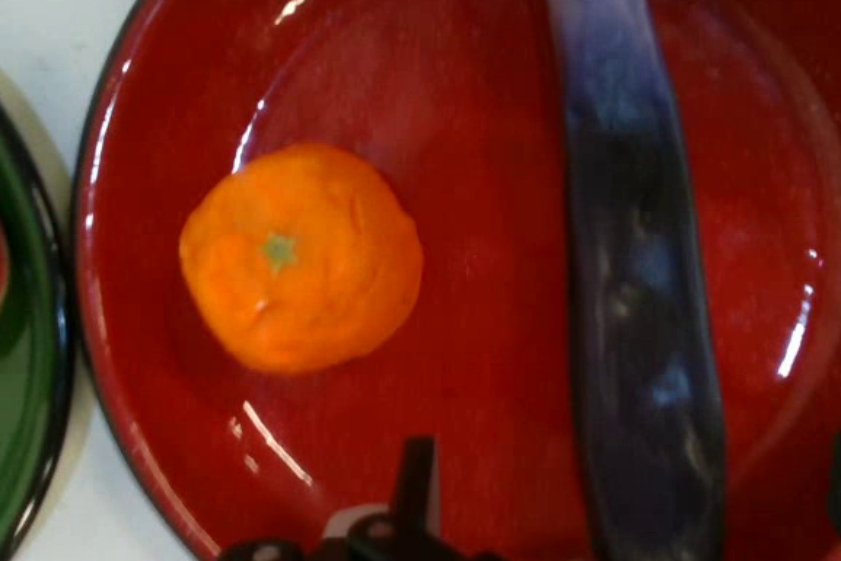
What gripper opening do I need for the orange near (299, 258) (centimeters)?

I'd estimate 6.3 centimeters.

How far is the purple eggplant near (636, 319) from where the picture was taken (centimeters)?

The purple eggplant near (636, 319) sits about 23.3 centimeters away.

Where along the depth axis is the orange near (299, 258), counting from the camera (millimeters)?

Depth: 223 millimeters.

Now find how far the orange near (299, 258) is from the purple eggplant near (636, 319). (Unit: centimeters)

8.9 centimeters

